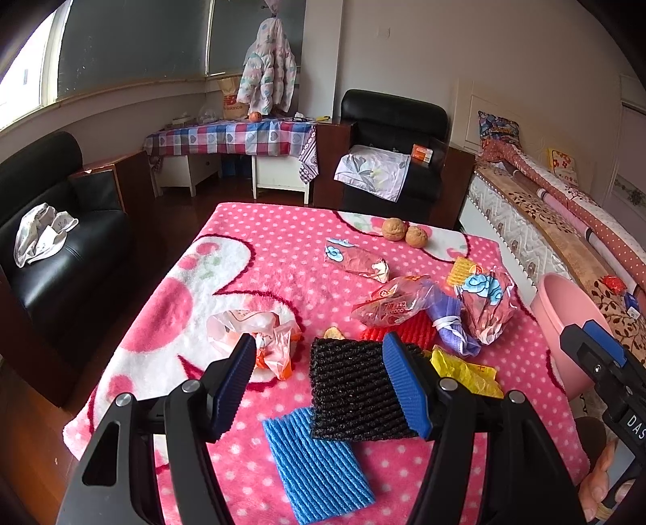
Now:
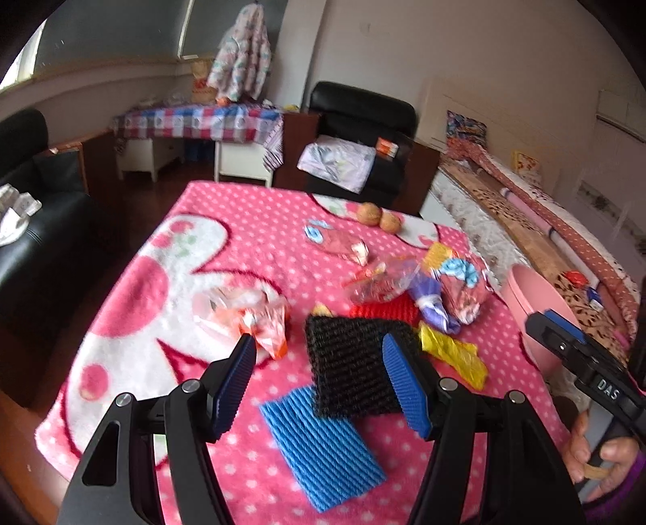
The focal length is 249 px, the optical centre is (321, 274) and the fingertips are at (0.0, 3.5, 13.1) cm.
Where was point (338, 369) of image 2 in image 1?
[337, 394]
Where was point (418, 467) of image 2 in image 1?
[412, 494]
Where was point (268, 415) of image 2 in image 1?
[269, 430]
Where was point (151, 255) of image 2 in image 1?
[177, 277]
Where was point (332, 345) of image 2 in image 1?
[334, 370]
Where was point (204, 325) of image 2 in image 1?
[217, 345]
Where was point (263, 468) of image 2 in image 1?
[259, 478]
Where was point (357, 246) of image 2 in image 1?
[377, 265]
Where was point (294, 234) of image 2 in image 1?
[316, 253]
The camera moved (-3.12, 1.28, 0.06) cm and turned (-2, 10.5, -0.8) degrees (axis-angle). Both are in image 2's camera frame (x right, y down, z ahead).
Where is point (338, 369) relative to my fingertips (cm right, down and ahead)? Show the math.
Match in image 1: (337, 394)
Lens distortion: small
Without the rotation = (337, 394) rotated by (2, -10.5, 0.8) degrees = (290, 384)
Parallax in x = 290 - 338 = -48 px
Pixels from centre = 290 - 321 = -31 px
Depth = (focal length × move right - pixels from centre × move ahead) / parallax = (249 × (-3.12) - (-31) × 0.06) / (-48) = (-776.88 - (-1.86)) / (-48) = -775.02 / (-48) = 16.1 cm
Right of the camera ≈ 1.2 cm
Down from the camera ≈ 6.5 cm
Offset = (right, down, depth) - fingertips = (1.2, 6.5, 16.1) - (0.0, 3.5, 13.1) = (1.2, 3.0, 3.0) cm
Would the fingertips close on that exact spot? no
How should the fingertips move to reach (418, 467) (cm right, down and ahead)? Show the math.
Match in image 1: (412, 494)
Lens distortion: significant, but it mostly cancels in the depth
Without the rotation = (412, 494) rotated by (2, -10.5, 0.8) degrees = (358, 470)
Parallax in x = 358 - 418 = -60 px
Pixels from centre = 358 - 321 = 37 px
Depth = (focal length × move right - pixels from centre × move ahead) / parallax = (249 × (-3.12) - 37 × 0.06) / (-60) = (-776.88 - 2.22) / (-60) = -779.1 / (-60) = 13.0 cm
Right of the camera ≈ 7.1 cm
Down from the camera ≈ 14.1 cm
Offset = (right, down, depth) - fingertips = (7.1, 14.1, 13.0) - (0.0, 3.5, 13.1) = (7.1, 10.6, -0.1) cm
Would the fingertips close on that exact spot? no
